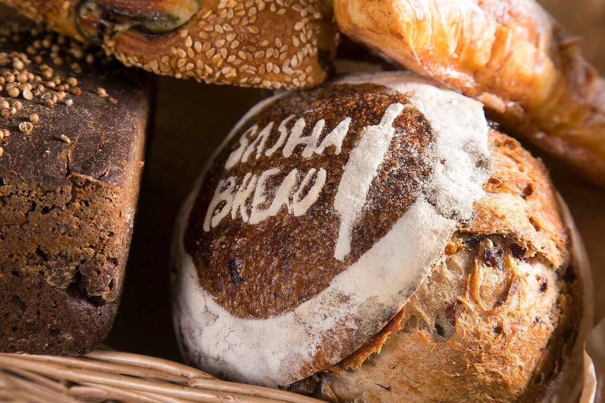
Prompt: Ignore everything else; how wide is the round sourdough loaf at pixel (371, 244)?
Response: 18.0 cm.

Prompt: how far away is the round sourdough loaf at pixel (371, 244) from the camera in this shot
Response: 28.9 cm.

